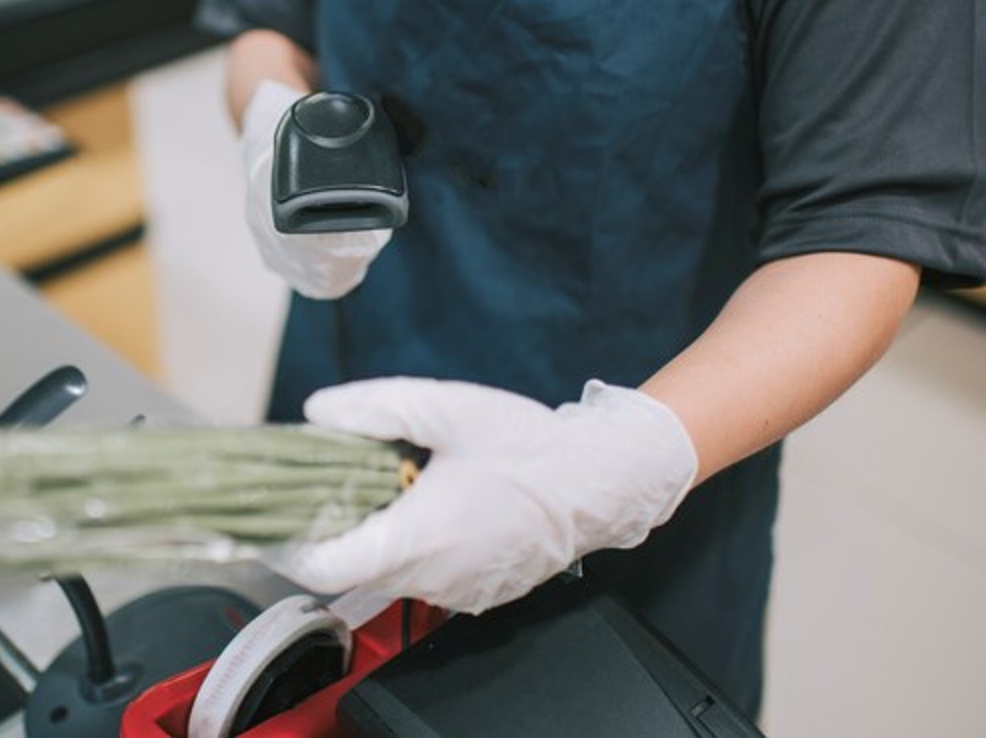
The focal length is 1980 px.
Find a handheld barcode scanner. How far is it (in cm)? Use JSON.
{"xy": [337, 167], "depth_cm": 97.9}
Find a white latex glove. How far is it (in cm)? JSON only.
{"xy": [499, 487], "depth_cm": 85.1}
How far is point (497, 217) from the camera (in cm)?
113.5
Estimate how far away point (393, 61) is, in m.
1.161
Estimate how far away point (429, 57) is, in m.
1.134
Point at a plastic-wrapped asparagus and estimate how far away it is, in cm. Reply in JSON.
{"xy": [85, 499], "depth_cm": 74.2}
